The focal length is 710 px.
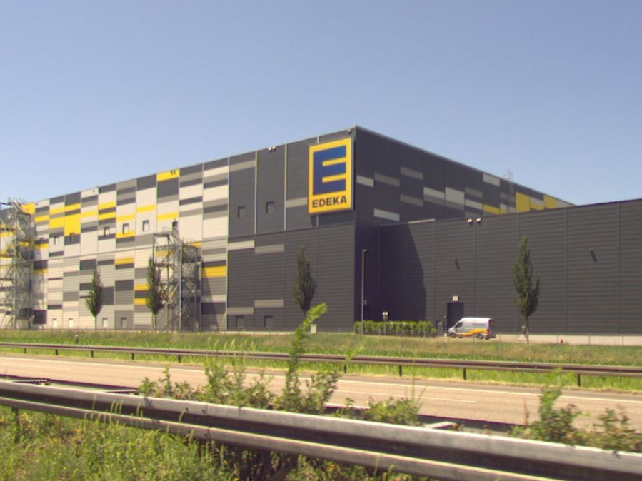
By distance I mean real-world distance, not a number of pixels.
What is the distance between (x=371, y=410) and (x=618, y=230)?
246ft

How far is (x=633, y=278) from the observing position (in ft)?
259

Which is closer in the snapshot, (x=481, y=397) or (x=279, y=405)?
(x=279, y=405)

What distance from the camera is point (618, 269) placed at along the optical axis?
263 ft

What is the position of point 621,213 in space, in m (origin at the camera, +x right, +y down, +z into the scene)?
(33.65, -2.83, 80.67)

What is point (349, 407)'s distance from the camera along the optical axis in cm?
1391

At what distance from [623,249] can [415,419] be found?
248 feet

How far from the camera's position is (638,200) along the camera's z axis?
261 feet

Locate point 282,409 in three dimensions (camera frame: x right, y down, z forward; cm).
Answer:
(-71, 308, 1305)

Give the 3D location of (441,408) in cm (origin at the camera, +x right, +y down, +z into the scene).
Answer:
(248, 335, 1437)

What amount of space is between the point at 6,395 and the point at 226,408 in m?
5.43

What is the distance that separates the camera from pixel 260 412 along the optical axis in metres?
12.6

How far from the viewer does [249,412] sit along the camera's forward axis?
1265cm

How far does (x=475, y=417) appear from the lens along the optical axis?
12699 millimetres

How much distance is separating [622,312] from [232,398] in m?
73.3

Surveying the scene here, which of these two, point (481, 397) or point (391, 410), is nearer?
point (391, 410)

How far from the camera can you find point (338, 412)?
41.7 feet

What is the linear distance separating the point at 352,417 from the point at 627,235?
249ft

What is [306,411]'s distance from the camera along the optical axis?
513 inches

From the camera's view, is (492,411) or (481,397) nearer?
(492,411)

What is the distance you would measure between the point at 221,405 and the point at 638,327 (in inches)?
2929
